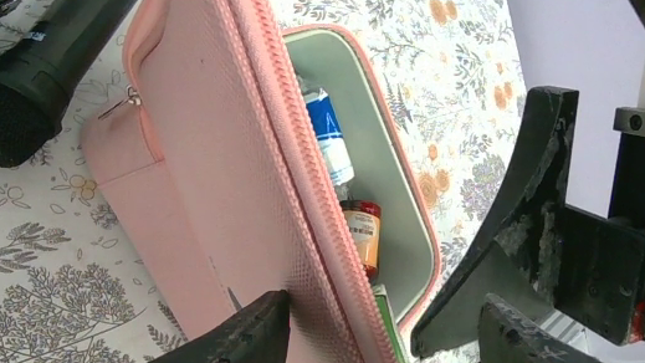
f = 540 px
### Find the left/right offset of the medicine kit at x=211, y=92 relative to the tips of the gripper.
For the medicine kit at x=211, y=92: 42 mm to the left.

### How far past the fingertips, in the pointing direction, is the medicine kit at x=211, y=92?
Roughly 33 mm ahead of the tips.

